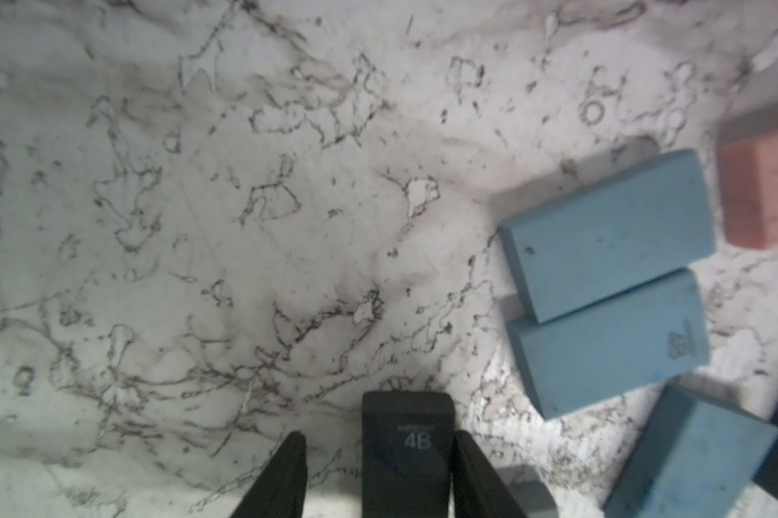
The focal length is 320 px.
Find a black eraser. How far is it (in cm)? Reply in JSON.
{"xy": [409, 423], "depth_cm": 8.3}
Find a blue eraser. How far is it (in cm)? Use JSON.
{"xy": [630, 228], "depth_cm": 7.9}
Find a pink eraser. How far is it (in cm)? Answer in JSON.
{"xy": [756, 182], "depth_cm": 7.6}
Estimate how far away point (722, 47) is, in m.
0.08
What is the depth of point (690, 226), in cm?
7.9
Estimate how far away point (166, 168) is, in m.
0.08
